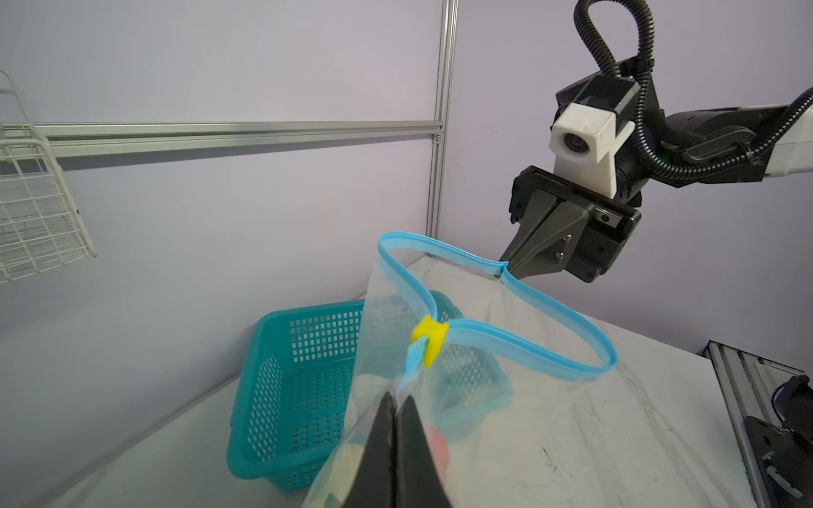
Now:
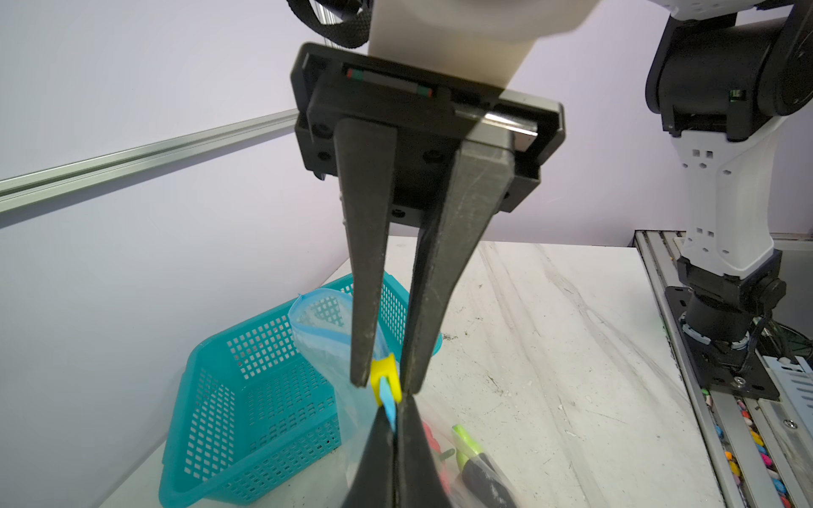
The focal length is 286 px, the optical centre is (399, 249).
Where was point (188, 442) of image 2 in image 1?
[251, 411]
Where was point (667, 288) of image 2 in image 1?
[747, 418]
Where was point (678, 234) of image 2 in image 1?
[760, 360]
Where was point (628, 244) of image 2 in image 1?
[699, 352]
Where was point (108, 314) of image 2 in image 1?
[203, 262]
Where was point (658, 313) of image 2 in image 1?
[735, 442]
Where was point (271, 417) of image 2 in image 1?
[314, 408]
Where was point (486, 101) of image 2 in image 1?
moved
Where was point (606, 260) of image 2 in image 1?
[675, 362]
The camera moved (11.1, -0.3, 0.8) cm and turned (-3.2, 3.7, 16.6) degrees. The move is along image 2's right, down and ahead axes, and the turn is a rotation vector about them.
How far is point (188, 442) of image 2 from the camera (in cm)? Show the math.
Match in image 1: (251, 411)
Lens distortion: small, but non-square pixels can throw off triangulation
Depth: about 35.1 cm
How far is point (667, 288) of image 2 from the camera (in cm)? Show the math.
Match in image 1: (747, 418)
Lens distortion: small, but non-square pixels can throw off triangulation
Depth: about 51.0 cm
